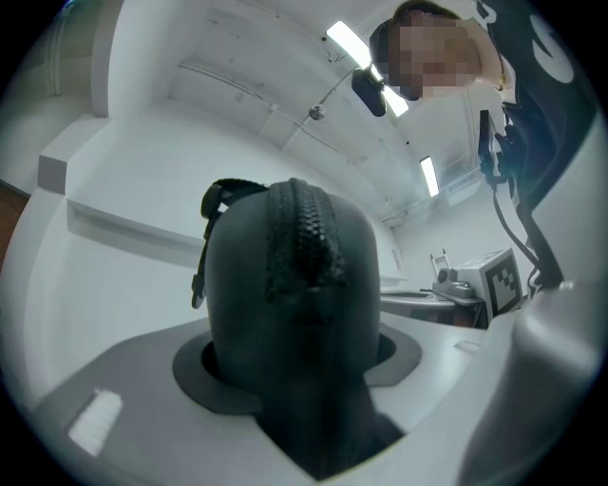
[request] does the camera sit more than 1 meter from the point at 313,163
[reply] Yes
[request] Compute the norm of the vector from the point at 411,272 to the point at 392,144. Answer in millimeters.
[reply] 3032 millimeters
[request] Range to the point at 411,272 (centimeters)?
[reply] 310.8 centimeters
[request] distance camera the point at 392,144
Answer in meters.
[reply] 1.794 meters
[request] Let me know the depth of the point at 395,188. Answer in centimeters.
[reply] 253.7 centimeters
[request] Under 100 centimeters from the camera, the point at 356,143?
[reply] No
